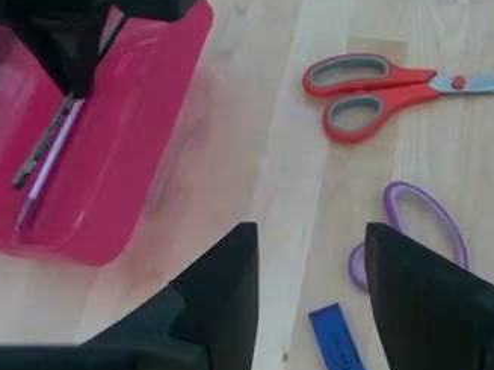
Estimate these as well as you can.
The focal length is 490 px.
The separation between the fingertips and the pink case at (41, 157) measures 32 cm.
